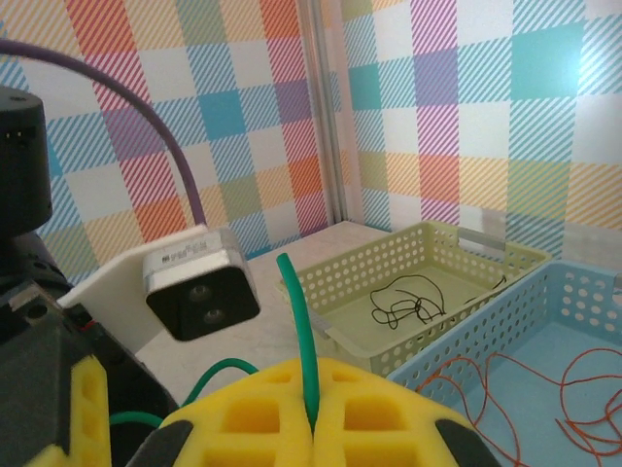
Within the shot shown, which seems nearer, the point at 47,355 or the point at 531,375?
the point at 47,355

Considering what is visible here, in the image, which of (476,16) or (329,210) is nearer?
(476,16)

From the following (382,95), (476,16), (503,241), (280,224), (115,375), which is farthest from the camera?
(280,224)

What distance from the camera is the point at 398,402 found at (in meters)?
0.070

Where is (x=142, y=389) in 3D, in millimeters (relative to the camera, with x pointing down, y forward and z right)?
(70, 172, -74)

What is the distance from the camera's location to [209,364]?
0.501 metres

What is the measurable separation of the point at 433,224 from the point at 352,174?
0.337 m

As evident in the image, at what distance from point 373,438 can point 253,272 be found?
0.689 meters

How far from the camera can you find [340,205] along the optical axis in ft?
3.172

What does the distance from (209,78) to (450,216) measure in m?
0.531

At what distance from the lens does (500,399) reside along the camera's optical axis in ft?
1.224

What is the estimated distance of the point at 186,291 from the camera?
0.520 ft

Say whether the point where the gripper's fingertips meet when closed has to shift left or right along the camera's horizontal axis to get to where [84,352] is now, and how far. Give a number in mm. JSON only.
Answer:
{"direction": "left", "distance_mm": 73}

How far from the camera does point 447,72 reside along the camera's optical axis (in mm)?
627

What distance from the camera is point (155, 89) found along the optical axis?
0.684 meters

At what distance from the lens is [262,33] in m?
0.779

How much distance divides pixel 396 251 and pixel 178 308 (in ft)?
1.579

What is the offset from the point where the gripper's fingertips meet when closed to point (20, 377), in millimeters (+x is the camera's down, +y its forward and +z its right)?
(4, 10, -79)

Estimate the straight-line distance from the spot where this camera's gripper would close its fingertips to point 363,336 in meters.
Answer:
0.426

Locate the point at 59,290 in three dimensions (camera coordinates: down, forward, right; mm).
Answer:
(27, 181, -118)

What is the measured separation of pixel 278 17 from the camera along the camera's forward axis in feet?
2.596

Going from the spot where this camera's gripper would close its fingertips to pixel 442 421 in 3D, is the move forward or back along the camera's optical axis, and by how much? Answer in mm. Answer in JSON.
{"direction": "back", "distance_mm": 30}

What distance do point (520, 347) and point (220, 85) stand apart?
67.2 cm

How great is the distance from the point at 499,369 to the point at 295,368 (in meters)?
0.401

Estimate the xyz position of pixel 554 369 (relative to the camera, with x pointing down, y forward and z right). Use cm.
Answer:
(14.0, 39.5, 25.9)

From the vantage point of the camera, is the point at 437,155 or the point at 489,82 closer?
the point at 489,82

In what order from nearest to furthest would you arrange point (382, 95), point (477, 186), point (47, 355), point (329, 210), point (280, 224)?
point (47, 355) < point (477, 186) < point (382, 95) < point (280, 224) < point (329, 210)
